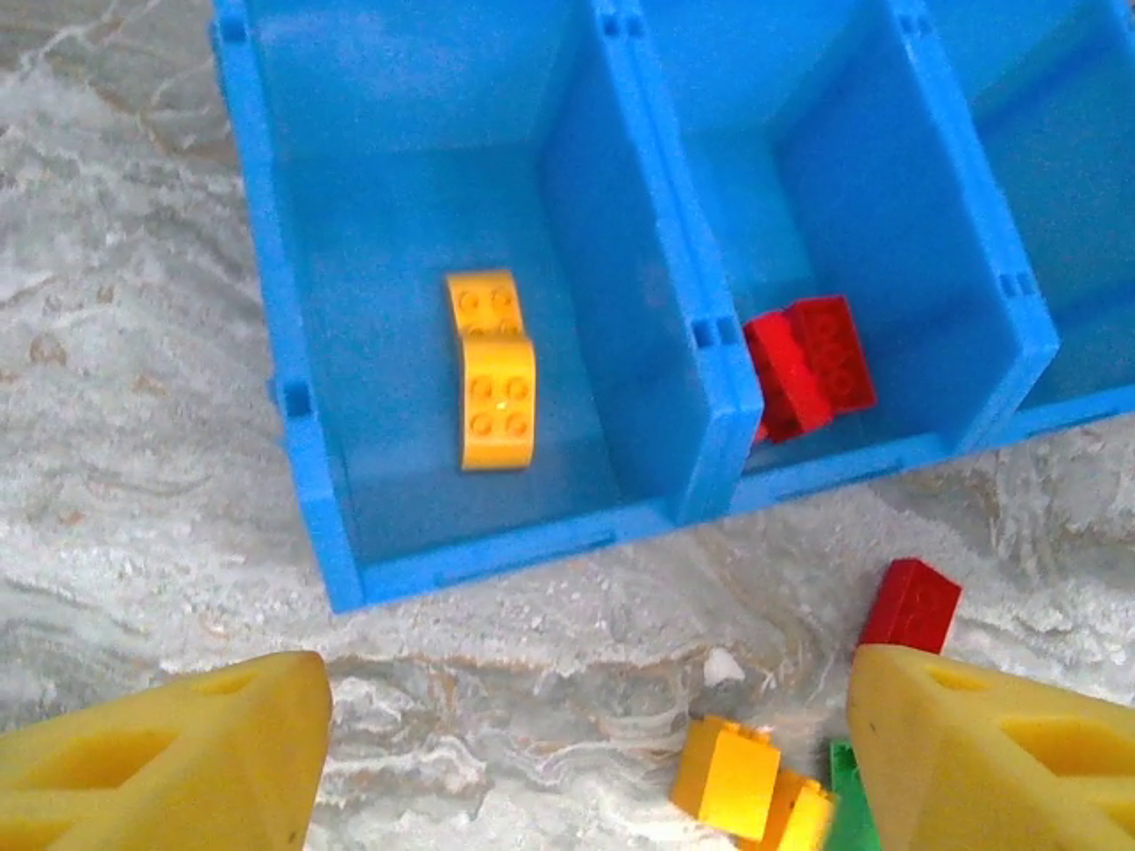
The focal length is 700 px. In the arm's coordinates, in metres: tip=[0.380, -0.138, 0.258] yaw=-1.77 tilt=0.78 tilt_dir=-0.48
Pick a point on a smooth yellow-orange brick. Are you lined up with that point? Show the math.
Smooth yellow-orange brick: at (727, 770)
Going straight down, the gripper lands at: (445, 653)
Offset right in the image ≈ 0.122 m
Offset up in the image ≈ -0.049 m
Image right, in the arm's axes = (cos(yaw), sin(yaw)) = (cos(-1.77), sin(-1.77)) = (-0.198, -0.980)
Image up, in the arm's axes = (-sin(yaw), cos(yaw)) = (0.980, -0.198)
Move = offset right × image right + offset up × image up = 0.122 × (-0.198, -0.980) + (-0.049) × (0.980, -0.198) = (-0.072, -0.110) m
Goal = tip + move = (0.380, -0.138) + (-0.072, -0.110) = (0.308, -0.248) m
Distance to move = √((-0.072)² + (-0.110)²) = 0.131 m
Lined up (within 0.02 m)? 0.131 ≥ 0.02, so no
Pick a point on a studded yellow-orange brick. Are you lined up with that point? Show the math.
Studded yellow-orange brick: at (499, 415)
Going straight down, the gripper lands at: (445, 653)
Offset right in the image ≈ 0.016 m
Offset up in the image ≈ 0.102 m
Image right, in the arm's axes = (cos(yaw), sin(yaw)) = (cos(-1.77), sin(-1.77)) = (-0.198, -0.980)
Image up, in the arm's axes = (-sin(yaw), cos(yaw)) = (0.980, -0.198)
Move = offset right × image right + offset up × image up = 0.016 × (-0.198, -0.980) + 0.102 × (0.980, -0.198) = (0.097, -0.036) m
Goal = tip + move = (0.380, -0.138) + (0.097, -0.036) = (0.477, -0.174) m
Distance to move = √(0.097² + (-0.036)²) = 0.103 m
Lined up (within 0.02 m)? 0.103 ≥ 0.02, so no
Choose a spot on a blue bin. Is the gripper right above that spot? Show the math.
Blue bin: at (422, 140)
Going straight down, the gripper lands at: (445, 653)
Offset right in the image ≈ -0.027 m
Offset up in the image ≈ 0.253 m
Image right, in the arm's axes = (cos(yaw), sin(yaw)) = (cos(-1.77), sin(-1.77)) = (-0.198, -0.980)
Image up, in the arm's axes = (-sin(yaw), cos(yaw)) = (0.980, -0.198)
Move = offset right × image right + offset up × image up = -0.027 × (-0.198, -0.980) + 0.253 × (0.980, -0.198) = (0.253, -0.024) m
Goal = tip + move = (0.380, -0.138) + (0.253, -0.024) = (0.633, -0.162) m
Distance to move = √(0.253² + (-0.024)²) = 0.254 m
Lined up (within 0.02 m)? 0.254 ≥ 0.02, so no
